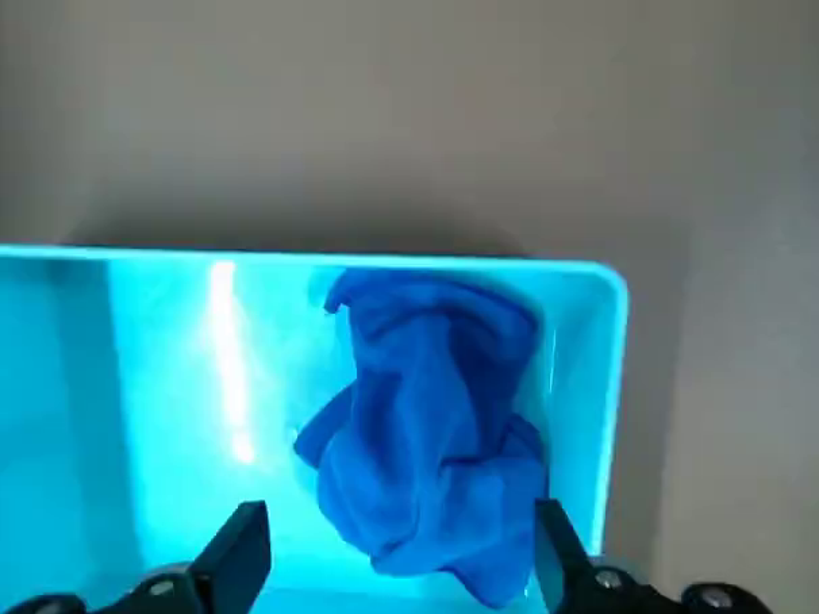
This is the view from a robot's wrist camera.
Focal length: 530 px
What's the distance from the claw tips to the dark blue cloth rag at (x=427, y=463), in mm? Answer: ~90 millimeters.
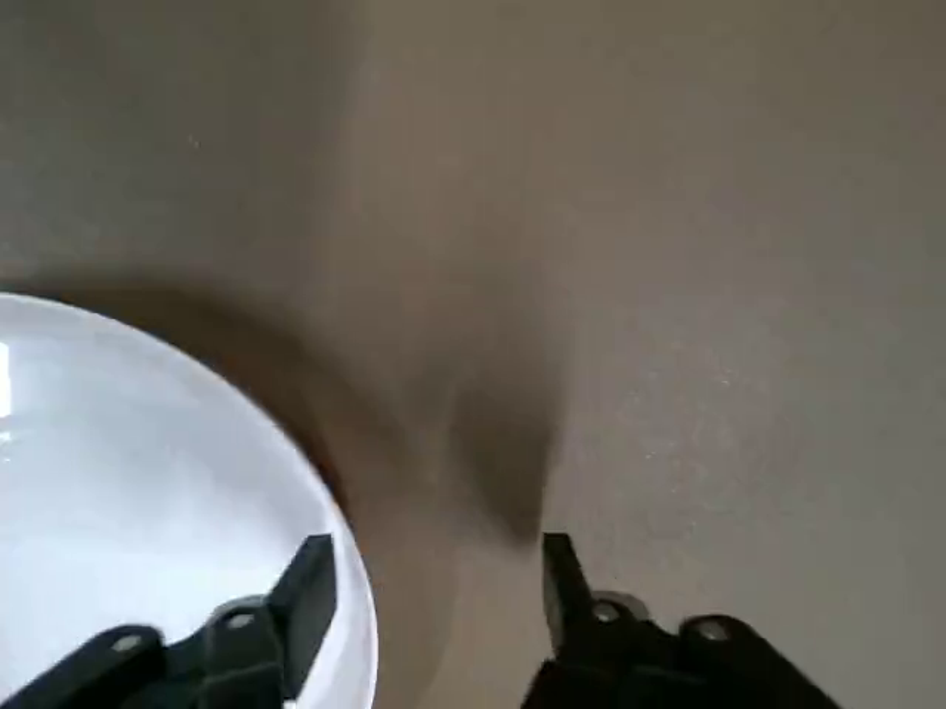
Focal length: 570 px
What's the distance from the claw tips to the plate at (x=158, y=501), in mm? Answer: ~79 millimeters.
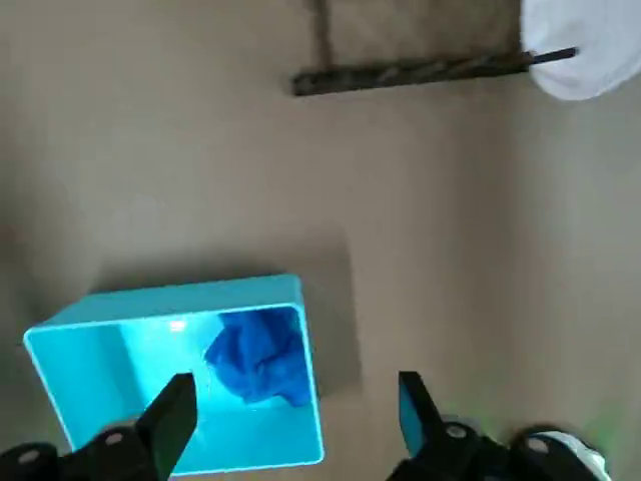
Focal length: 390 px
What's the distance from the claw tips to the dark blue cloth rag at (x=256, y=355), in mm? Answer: ~358 millimeters.
